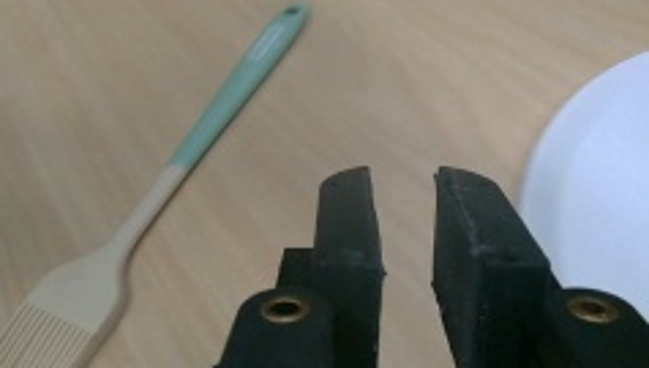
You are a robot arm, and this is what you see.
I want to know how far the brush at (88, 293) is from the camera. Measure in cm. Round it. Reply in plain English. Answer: The brush at (88, 293) is at a depth of 20 cm.
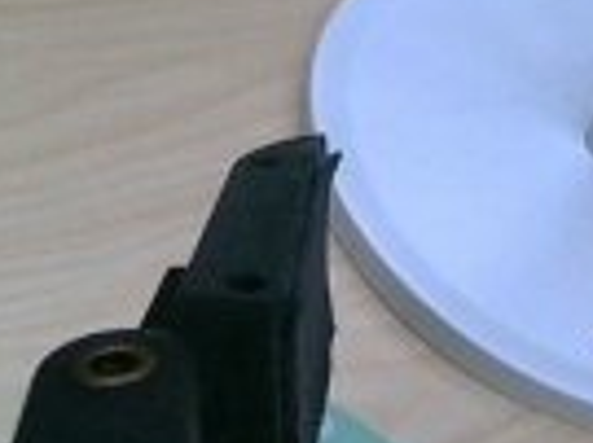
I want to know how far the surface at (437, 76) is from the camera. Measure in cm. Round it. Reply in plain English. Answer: The surface at (437, 76) is at a depth of 32 cm.
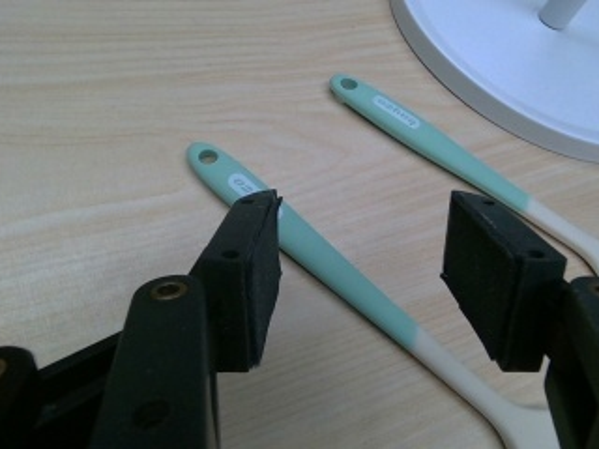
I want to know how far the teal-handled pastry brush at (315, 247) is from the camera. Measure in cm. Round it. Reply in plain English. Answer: The teal-handled pastry brush at (315, 247) is at a depth of 15 cm.
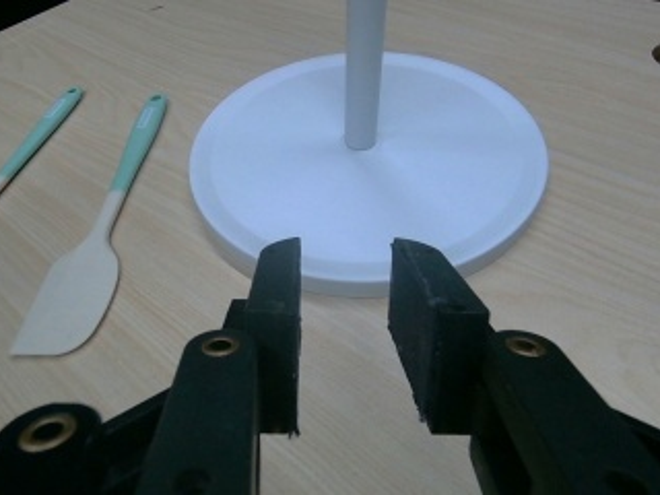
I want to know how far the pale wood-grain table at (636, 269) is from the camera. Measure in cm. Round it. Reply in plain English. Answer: The pale wood-grain table at (636, 269) is at a depth of 22 cm.
